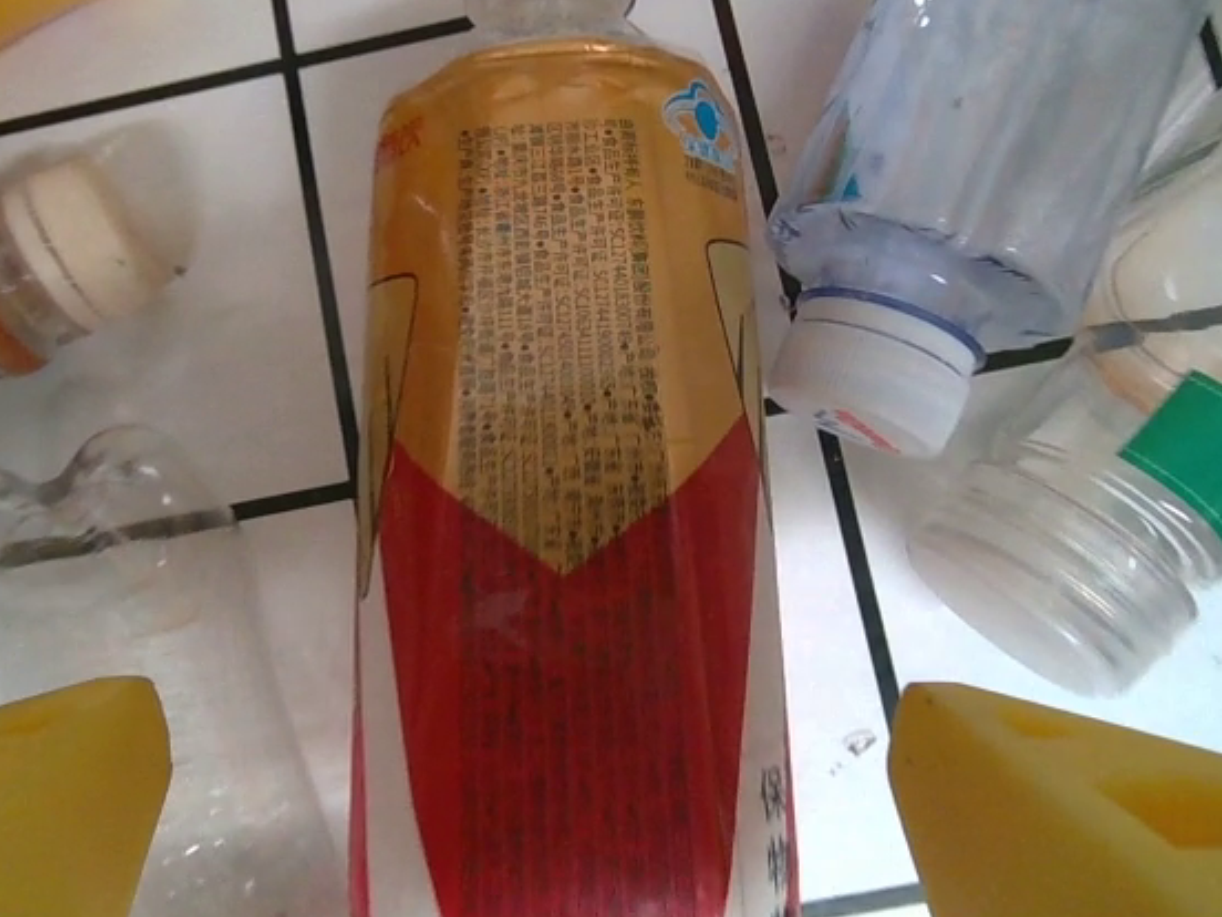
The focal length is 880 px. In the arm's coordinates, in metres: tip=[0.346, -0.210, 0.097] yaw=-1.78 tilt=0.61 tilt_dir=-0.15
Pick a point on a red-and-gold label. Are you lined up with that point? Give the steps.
Red-and-gold label: at (567, 532)
Spot straight below the gripper: (534, 684)
Error right in the picture ≈ 0.004 m
Error up in the picture ≈ 0.020 m
Picture right, in the arm's axes = (cos(yaw), sin(yaw)) = (cos(-1.78), sin(-1.78)) = (-0.208, -0.978)
Picture up, in the arm's axes = (-sin(yaw), cos(yaw)) = (0.978, -0.208)
Move = error right · picture right + error up · picture up = 0.004 · (-0.208, -0.978) + 0.020 · (0.978, -0.208) = (0.019, -0.008) m
Goal = tip + move = (0.346, -0.210) + (0.019, -0.008) = (0.365, -0.218) m
Distance to move = √(0.019² + (-0.008)²) = 0.021 m
Lined up (within 0.02 m)? 0.021 ≥ 0.02, so no
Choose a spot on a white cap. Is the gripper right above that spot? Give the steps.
White cap: at (877, 373)
Spot straight below the gripper: (534, 684)
Error right in the picture ≈ 0.056 m
Error up in the picture ≈ 0.047 m
Picture right, in the arm's axes = (cos(yaw), sin(yaw)) = (cos(-1.78), sin(-1.78)) = (-0.208, -0.978)
Picture up, in the arm's axes = (-sin(yaw), cos(yaw)) = (0.978, -0.208)
Move = error right · picture right + error up · picture up = 0.056 · (-0.208, -0.978) + 0.047 · (0.978, -0.208) = (0.034, -0.065) m
Goal = tip + move = (0.346, -0.210) + (0.034, -0.065) = (0.380, -0.275) m
Distance to move = √(0.034² + (-0.065)²) = 0.073 m
Lined up (within 0.02 m)? 0.073 ≥ 0.02, so no
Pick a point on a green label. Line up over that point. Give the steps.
Green label: at (1189, 448)
Spot straight below the gripper: (534, 684)
Error right in the picture ≈ 0.099 m
Error up in the picture ≈ 0.033 m
Picture right, in the arm's axes = (cos(yaw), sin(yaw)) = (cos(-1.78), sin(-1.78)) = (-0.208, -0.978)
Picture up, in the arm's axes = (-sin(yaw), cos(yaw)) = (0.978, -0.208)
Move = error right · picture right + error up · picture up = 0.099 · (-0.208, -0.978) + 0.033 · (0.978, -0.208) = (0.012, -0.104) m
Goal = tip + move = (0.346, -0.210) + (0.012, -0.104) = (0.358, -0.314) m
Distance to move = √(0.012² + (-0.104)²) = 0.105 m
Already lined up (within 0.02 m)? 0.105 ≥ 0.02, so no
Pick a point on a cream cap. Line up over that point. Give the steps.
Cream cap: at (87, 242)
Spot straight below the gripper: (534, 684)
Error right in the picture ≈ -0.088 m
Error up in the picture ≈ 0.076 m
Picture right, in the arm's axes = (cos(yaw), sin(yaw)) = (cos(-1.78), sin(-1.78)) = (-0.208, -0.978)
Picture up, in the arm's axes = (-sin(yaw), cos(yaw)) = (0.978, -0.208)
Move = error right · picture right + error up · picture up = -0.088 · (-0.208, -0.978) + 0.076 · (0.978, -0.208) = (0.093, 0.070) m
Goal = tip + move = (0.346, -0.210) + (0.093, 0.070) = (0.439, -0.140) m
Distance to move = √(0.093² + 0.070²) = 0.116 m
Already lined up (within 0.02 m)? 0.116 ≥ 0.02, so no
